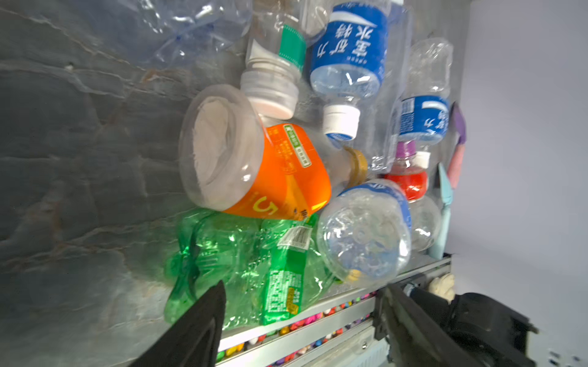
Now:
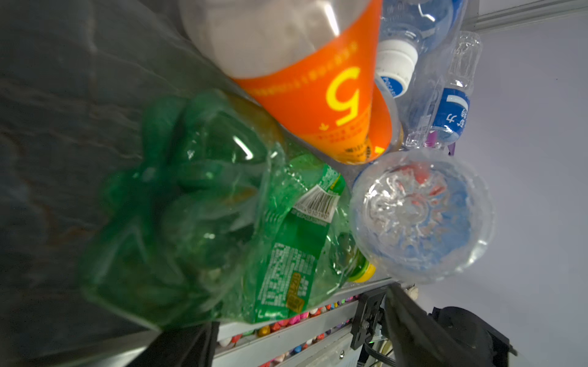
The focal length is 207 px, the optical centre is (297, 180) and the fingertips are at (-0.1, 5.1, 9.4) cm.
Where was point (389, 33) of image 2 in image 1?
[328, 100]
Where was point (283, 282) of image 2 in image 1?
[282, 295]
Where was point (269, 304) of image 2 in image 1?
[274, 311]
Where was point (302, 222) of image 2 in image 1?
[288, 252]
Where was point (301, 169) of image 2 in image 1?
[271, 227]
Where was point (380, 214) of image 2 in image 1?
[337, 242]
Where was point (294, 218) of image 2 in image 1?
[282, 251]
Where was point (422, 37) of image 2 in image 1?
[358, 95]
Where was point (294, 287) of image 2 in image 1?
[290, 297]
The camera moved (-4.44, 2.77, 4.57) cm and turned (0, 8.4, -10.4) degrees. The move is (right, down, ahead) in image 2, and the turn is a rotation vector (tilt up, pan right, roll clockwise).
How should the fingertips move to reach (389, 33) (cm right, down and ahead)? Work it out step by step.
Match in image 1: (328, 100)
Lens distortion: small
Without the rotation = (328, 100) rotated by (0, -8.4, 10.4) degrees = (311, 105)
Parallax in x = 311 - 389 = -78 px
Pixels from centre = 311 - 297 = 14 px
Depth = (focal length * move right - pixels from centre * move ahead) / parallax = (207 * (-4.44) - 14 * 4.57) / (-78) = (-919.08 - 63.98) / (-78) = -983.06 / (-78) = 12.6 cm
Right of the camera ≈ 5.6 cm
Down from the camera ≈ -8.4 cm
Offset = (right, down, depth) - fingertips = (5.6, -8.4, 12.6) - (-0.1, 5.1, 9.4) = (5.7, -13.5, 3.2) cm
Between the fingers? no
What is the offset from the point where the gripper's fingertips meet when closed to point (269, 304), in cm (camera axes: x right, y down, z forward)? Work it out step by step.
Match in image 1: (274, 311)
Lens distortion: small
Without the rotation = (274, 311) rotated by (0, -8.4, 10.4) degrees = (218, 306)
Parallax in x = 218 - 269 = -51 px
Pixels from centre = 218 - 297 = -79 px
Depth = (focal length * move right - pixels from centre * move ahead) / parallax = (207 * (-4.44) - (-79) * 4.57) / (-51) = (-919.08 - (-361.03)) / (-51) = -558.05 / (-51) = 10.9 cm
Right of the camera ≈ -1.5 cm
Down from the camera ≈ 6.1 cm
Offset = (right, down, depth) - fingertips = (-1.5, 6.1, 10.9) - (-0.1, 5.1, 9.4) = (-1.4, 1.0, 1.5) cm
Between the fingers? maybe
